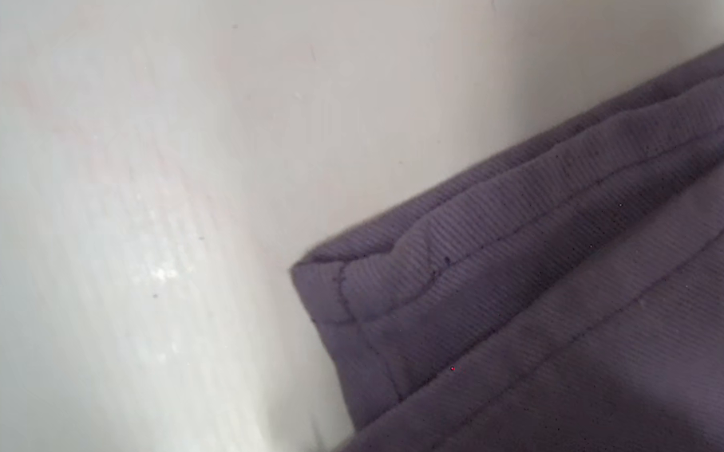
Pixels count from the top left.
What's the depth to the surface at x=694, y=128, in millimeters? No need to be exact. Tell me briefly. Depth: 117 millimeters.
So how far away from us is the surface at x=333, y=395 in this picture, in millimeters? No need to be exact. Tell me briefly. It's about 129 millimeters away.
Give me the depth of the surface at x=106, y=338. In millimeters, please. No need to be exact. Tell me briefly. I'd say 127 millimeters.
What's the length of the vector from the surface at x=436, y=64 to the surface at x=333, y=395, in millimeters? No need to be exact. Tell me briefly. Somewhere around 76 millimeters.
